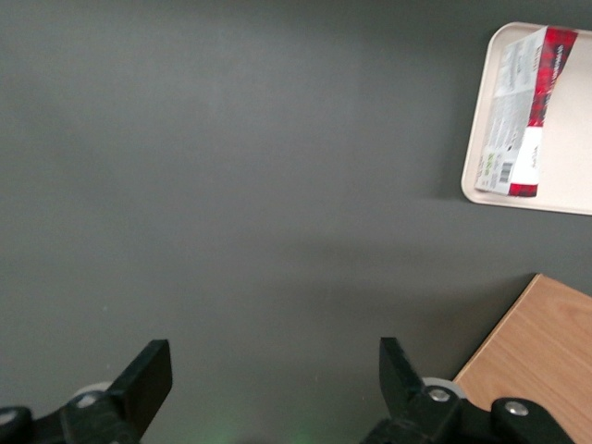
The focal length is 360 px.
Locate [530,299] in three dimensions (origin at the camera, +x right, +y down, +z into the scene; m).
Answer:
(0.382, 0.119, 0.587)

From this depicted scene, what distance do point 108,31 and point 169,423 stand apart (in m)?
0.673

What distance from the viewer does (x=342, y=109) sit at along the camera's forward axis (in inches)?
21.46

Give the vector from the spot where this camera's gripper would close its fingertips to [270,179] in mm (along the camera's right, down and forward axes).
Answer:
(-32, -127, 405)

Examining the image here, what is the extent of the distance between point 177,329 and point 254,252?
19.9 cm

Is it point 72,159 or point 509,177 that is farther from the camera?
point 72,159

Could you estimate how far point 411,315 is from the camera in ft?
2.052

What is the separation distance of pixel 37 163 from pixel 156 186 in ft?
0.615

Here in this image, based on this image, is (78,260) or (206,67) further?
(78,260)

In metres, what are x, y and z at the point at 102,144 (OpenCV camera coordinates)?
(-0.305, -0.127, 0.553)

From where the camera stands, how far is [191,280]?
0.606 m

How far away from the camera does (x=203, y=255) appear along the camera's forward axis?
59.6cm

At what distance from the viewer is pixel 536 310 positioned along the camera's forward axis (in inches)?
22.33

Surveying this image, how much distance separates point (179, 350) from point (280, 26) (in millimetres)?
556

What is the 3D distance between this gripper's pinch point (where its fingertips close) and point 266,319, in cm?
47.5

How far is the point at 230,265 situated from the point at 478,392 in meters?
0.454

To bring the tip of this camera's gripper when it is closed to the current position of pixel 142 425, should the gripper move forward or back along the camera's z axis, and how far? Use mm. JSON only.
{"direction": "back", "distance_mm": 42}

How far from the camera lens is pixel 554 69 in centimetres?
43.8

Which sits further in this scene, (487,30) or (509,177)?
(487,30)

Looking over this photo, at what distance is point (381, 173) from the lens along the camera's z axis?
568 millimetres

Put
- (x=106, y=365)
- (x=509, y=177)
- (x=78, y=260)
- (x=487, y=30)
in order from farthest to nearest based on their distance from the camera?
1. (x=106, y=365)
2. (x=78, y=260)
3. (x=487, y=30)
4. (x=509, y=177)

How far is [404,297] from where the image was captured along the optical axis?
0.617 meters

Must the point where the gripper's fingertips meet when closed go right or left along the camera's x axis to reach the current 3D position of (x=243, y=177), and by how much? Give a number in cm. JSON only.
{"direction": "left", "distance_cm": 7.5}

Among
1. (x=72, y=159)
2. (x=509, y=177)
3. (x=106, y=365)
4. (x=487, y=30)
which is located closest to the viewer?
(x=509, y=177)

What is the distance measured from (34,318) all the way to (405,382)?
2.346ft

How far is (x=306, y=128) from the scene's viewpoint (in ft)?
1.807

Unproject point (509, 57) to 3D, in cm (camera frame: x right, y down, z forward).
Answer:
(30.0, -24.1, 50.8)
